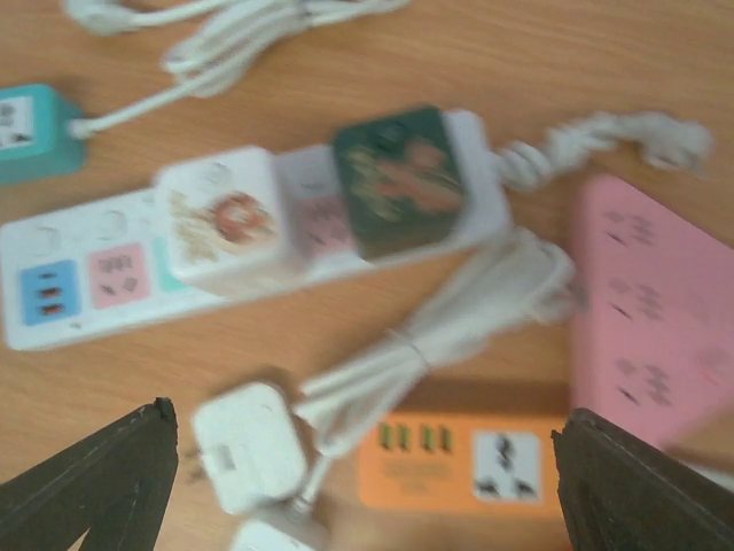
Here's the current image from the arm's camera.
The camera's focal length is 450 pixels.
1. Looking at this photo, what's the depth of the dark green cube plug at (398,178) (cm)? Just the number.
20.2
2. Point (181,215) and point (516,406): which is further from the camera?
point (516,406)
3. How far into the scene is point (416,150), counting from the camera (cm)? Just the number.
20.4
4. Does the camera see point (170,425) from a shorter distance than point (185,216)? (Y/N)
Y
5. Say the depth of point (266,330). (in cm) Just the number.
28.2
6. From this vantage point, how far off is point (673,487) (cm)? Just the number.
6.0
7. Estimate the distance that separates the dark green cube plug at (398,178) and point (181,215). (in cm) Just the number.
10.0
